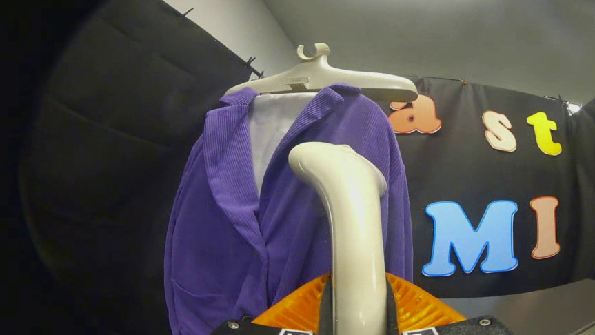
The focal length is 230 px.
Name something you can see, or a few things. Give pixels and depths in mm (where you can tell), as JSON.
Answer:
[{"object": "cream steamer handle", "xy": [350, 251], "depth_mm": 114}, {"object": "pale hanger", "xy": [323, 79]}]

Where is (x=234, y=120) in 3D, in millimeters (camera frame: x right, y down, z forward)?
(-98, -79, 324)

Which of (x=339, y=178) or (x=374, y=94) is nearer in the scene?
(x=339, y=178)

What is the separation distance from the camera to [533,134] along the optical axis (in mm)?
545

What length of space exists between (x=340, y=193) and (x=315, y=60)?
34.6cm

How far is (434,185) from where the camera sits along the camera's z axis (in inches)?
26.81

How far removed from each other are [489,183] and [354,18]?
2.23 m

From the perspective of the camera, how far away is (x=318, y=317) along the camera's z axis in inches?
3.24

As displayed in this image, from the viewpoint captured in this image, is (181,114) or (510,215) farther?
(181,114)

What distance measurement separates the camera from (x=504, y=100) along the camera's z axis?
2.187 ft

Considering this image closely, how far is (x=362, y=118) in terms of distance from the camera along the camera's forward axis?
29.0 centimetres

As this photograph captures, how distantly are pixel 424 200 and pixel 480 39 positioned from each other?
221.4 cm

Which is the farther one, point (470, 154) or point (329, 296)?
point (470, 154)

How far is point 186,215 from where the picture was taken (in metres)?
0.30

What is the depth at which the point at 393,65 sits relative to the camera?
2335 mm

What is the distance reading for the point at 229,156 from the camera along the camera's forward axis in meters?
0.31

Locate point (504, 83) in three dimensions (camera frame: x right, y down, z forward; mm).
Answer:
(2386, -1277, 1692)

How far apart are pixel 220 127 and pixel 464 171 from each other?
78.3cm
